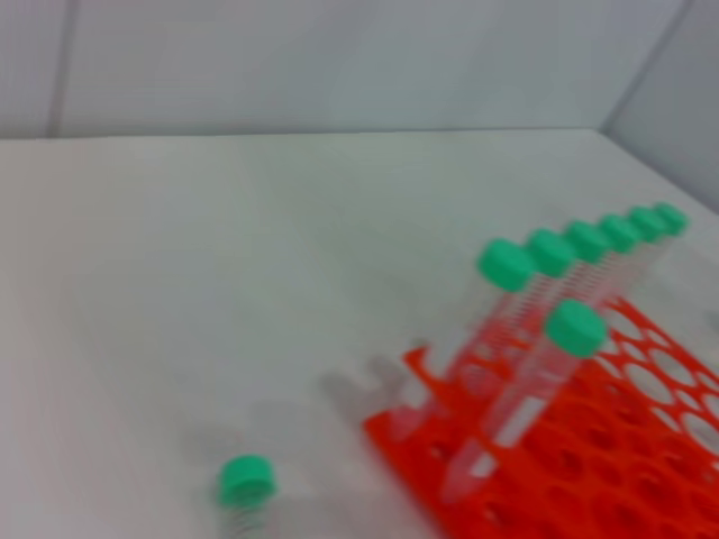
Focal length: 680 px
the spot at (70, 368) to the spot at (595, 271) dist (cm) = 24.8
measured distance the spot at (490, 398) to the standing tubes at (528, 326) (cm) = 4.1
the standing tubes at (528, 326) distance from lens (cm) = 31.5
lens-to-spot at (595, 271) distance (cm) = 34.5
depth reading for the spot at (185, 258) (cm) = 36.1
